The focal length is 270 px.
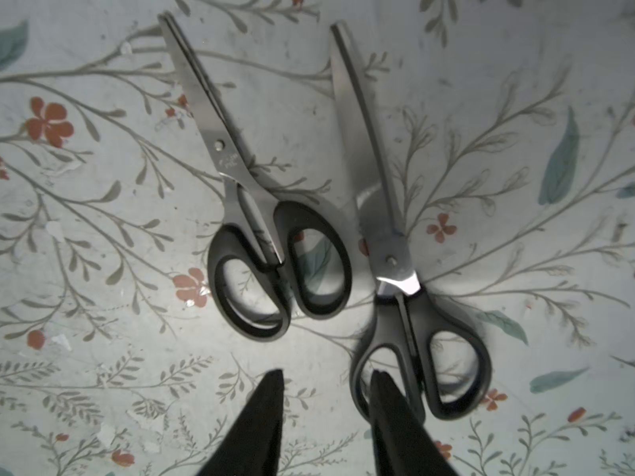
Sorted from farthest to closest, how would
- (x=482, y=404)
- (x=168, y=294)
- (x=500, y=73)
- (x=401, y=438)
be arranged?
(x=482, y=404)
(x=168, y=294)
(x=500, y=73)
(x=401, y=438)

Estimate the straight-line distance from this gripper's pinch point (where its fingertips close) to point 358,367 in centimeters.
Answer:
3.4

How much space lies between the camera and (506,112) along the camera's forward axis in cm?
9.7

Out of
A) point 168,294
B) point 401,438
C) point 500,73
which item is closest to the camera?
point 401,438

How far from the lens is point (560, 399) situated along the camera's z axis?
0.473 feet

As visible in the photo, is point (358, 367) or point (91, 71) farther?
point (358, 367)

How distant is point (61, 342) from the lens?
0.13m

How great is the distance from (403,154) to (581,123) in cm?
7.0

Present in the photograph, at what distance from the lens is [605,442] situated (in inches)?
6.13

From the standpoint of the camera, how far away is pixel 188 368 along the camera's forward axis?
13.7 cm

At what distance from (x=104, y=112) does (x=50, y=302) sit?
0.09 meters

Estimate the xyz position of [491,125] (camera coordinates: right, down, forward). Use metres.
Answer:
(0.067, -0.040, 0.098)

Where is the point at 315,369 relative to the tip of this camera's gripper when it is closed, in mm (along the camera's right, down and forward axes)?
(-6, 14, 42)

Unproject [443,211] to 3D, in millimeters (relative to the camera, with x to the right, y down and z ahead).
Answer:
(53, -11, 110)

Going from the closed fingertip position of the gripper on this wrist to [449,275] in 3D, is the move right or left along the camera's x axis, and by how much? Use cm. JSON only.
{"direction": "right", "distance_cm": 5.5}

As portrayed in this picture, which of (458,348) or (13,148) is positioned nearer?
(13,148)

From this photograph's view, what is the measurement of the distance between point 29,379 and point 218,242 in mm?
123

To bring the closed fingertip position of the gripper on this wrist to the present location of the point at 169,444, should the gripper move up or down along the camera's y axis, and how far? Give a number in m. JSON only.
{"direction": "down", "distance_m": 0.058}

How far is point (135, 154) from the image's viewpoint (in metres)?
0.10

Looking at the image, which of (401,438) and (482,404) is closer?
(401,438)

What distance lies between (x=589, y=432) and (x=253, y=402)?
0.20 meters

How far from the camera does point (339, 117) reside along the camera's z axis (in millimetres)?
96

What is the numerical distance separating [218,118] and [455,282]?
0.12 meters

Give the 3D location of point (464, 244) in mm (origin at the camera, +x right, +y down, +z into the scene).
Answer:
(65, 3, 114)

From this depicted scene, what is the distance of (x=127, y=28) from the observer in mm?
89

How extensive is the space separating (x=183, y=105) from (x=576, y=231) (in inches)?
6.62

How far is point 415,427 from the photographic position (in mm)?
68
